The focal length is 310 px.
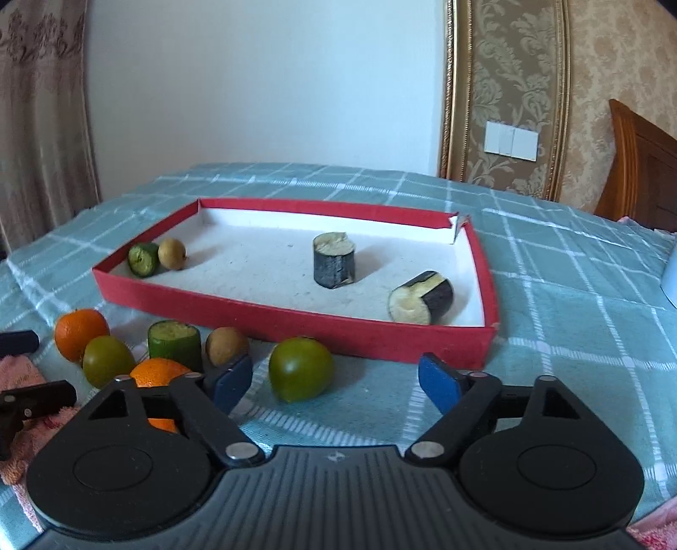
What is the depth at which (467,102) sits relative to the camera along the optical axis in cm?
68.7

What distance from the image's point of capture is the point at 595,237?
0.394 m

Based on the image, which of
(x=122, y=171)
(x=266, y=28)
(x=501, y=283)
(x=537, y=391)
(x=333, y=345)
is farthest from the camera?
(x=122, y=171)

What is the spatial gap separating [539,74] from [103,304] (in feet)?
3.497

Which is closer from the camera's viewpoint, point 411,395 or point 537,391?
point 537,391

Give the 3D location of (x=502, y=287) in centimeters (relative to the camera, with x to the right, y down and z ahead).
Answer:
(15.2, 0.6, 26.1)

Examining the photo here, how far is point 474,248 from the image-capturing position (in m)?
0.261

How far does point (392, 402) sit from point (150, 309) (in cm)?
18.7

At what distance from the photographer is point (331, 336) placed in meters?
0.182

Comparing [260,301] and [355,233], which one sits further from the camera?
[355,233]

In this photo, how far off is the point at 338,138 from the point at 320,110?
0.327 feet

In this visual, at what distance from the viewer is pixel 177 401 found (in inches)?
2.88

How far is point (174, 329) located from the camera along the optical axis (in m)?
0.167

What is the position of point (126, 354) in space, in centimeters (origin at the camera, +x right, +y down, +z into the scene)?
(-12.5, 4.3, 15.5)

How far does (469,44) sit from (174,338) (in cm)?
90.1

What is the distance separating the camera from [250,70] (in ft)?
2.499

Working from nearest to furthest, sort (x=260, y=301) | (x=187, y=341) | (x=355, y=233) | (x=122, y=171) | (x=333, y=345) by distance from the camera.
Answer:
(x=187, y=341), (x=333, y=345), (x=260, y=301), (x=355, y=233), (x=122, y=171)

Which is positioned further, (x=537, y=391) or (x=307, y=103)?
(x=307, y=103)

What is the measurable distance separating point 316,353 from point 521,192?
0.907 metres

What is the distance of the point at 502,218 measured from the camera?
42.2cm

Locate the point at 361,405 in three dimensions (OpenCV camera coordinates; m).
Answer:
(0.014, 0.067, 0.161)

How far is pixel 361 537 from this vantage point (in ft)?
0.115

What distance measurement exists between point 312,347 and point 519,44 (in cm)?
96.0
